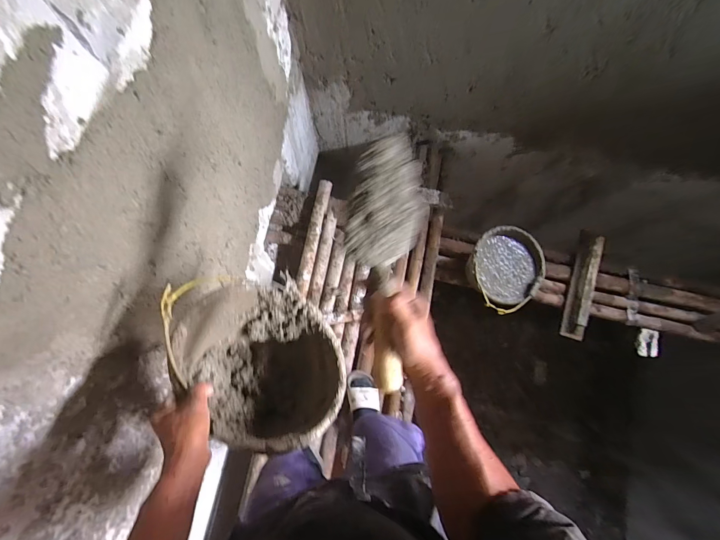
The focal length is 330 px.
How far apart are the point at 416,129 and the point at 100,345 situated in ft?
4.180

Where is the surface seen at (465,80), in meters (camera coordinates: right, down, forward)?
(0.349, -0.626, 1.092)

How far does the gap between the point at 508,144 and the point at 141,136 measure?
1353 mm

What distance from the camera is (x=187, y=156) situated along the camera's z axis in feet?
2.042

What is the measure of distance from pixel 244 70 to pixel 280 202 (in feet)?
2.067

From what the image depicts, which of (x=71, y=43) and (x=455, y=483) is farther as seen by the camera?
(x=71, y=43)

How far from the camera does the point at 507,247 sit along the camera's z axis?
4.006 ft

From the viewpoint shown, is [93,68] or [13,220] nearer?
[13,220]

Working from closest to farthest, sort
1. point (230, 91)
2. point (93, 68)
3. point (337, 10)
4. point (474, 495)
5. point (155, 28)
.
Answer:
point (474, 495)
point (93, 68)
point (155, 28)
point (230, 91)
point (337, 10)

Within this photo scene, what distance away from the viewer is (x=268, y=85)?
3.078 feet

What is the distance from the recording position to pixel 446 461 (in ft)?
1.129

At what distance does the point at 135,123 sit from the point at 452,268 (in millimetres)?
1151

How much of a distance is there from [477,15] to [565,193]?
96.4cm

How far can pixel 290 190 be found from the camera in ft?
4.589

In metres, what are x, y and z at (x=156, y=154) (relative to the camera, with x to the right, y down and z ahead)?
(-0.335, -0.190, 0.542)

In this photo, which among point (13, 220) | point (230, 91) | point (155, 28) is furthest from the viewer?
point (230, 91)

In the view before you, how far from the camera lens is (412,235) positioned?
1.419 feet

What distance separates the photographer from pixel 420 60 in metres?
1.053

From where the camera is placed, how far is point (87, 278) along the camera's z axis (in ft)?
1.541

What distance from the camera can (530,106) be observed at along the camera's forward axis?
3.771 feet

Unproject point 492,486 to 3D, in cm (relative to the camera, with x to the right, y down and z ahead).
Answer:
(13.1, 21.2, 32.4)

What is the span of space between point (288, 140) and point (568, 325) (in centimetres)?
130.8
